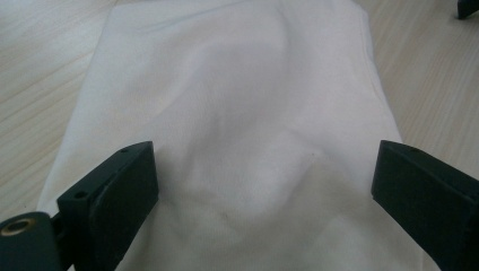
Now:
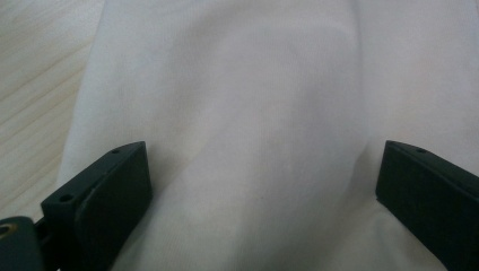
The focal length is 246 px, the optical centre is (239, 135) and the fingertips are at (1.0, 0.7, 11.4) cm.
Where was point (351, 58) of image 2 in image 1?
[282, 65]
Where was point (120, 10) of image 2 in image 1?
[114, 28]
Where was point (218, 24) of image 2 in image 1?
[189, 40]
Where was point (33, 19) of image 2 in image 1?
[40, 34]
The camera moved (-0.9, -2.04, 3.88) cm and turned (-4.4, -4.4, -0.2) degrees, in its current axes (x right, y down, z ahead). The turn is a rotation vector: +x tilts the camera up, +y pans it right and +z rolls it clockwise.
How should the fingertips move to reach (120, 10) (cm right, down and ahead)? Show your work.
In image 1: (114, 28)
Lens distortion: small
With the camera's turn undone = (114, 28) rotated by (4.4, 4.4, 0.2) degrees = (133, 9)
Shift in x = 133 - 120 = 13 px
Pixels from centre = 133 - 239 = -106 px
Depth = (focal length × move right - pixels from centre × move ahead) / shift = (246 × (-0.9) - (-106) × 3.88) / 13 = (-221.4 - (-411.28)) / 13 = 189.88 / 13 = 14.6 cm
Right of the camera ≈ -7.2 cm
Down from the camera ≈ -7.5 cm
Offset = (right, down, depth) - fingertips = (-7.2, -7.5, 14.6) - (1.0, 0.7, 11.4) = (-8.2, -8.2, 3.2) cm
Between the fingers? no
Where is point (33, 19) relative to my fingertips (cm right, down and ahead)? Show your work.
In image 1: (40, 34)
Lens distortion: small
With the camera's turn undone = (40, 34) rotated by (4.4, 4.4, 0.2) degrees = (64, 17)
Shift in x = 64 - 33 = 31 px
Pixels from centre = 64 - 239 = -175 px
Depth = (focal length × move right - pixels from centre × move ahead) / shift = (246 × (-0.9) - (-175) × 3.88) / 31 = (-221.4 - (-679)) / 31 = 457.6 / 31 = 14.8 cm
Right of the camera ≈ -12.5 cm
Down from the camera ≈ -7.1 cm
Offset = (right, down, depth) - fingertips = (-12.5, -7.1, 14.8) - (1.0, 0.7, 11.4) = (-13.5, -7.8, 3.4) cm
Between the fingers? no
